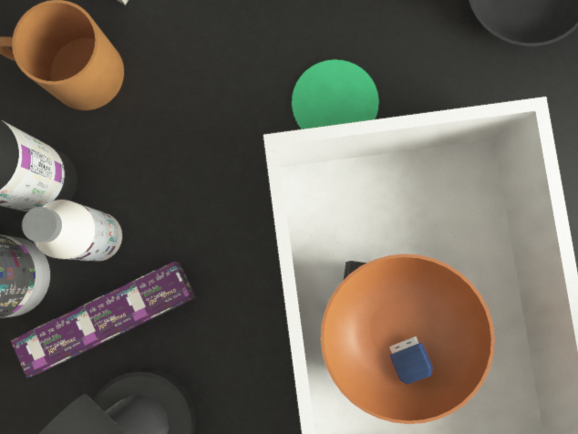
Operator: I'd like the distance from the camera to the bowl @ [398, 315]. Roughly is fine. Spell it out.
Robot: sixty-one centimetres
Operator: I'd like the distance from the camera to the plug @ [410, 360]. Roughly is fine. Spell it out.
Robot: fifty-nine centimetres
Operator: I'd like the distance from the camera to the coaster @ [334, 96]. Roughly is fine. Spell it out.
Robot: sixty-nine centimetres
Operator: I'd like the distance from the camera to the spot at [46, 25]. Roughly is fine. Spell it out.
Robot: sixty-five centimetres
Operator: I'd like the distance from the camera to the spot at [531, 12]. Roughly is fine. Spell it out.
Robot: seventy centimetres
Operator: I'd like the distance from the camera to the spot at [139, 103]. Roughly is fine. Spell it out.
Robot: seventy centimetres
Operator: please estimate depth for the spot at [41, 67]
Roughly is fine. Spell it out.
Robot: sixty-seven centimetres
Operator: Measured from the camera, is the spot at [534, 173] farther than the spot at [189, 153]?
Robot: nope
